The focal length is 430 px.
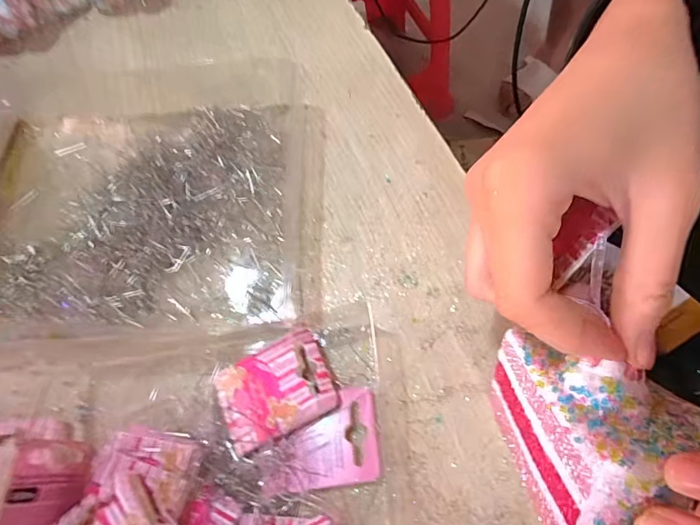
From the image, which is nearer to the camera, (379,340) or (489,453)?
(489,453)

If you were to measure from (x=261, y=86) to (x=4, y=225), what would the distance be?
0.188 meters

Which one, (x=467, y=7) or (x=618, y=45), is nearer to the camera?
(x=618, y=45)

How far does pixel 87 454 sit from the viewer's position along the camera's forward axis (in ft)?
0.764

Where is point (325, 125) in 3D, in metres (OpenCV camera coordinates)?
(-0.016, -0.094, 0.295)

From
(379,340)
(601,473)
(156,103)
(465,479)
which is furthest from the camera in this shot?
(156,103)

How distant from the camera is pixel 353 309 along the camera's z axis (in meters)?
0.245

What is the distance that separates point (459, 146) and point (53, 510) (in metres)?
0.942

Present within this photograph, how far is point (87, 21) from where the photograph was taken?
1.174ft

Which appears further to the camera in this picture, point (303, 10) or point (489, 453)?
point (303, 10)

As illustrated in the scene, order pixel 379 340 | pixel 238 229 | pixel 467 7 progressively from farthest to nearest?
pixel 467 7 > pixel 238 229 > pixel 379 340

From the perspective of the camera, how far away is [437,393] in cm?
22.4

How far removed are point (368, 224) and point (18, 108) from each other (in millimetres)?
267

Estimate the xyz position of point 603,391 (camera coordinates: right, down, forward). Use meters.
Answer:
(0.089, 0.046, 0.142)

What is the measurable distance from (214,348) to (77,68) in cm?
24.8

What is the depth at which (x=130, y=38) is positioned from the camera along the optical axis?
34.2 centimetres

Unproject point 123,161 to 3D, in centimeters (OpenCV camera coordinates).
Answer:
(-15.0, -6.7, 30.1)

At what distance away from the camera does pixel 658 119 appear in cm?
12.3

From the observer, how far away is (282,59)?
32.2cm

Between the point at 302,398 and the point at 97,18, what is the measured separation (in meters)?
0.344

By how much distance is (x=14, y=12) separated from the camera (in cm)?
33.4

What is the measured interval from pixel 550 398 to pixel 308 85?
0.853ft

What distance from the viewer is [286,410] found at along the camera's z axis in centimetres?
21.6
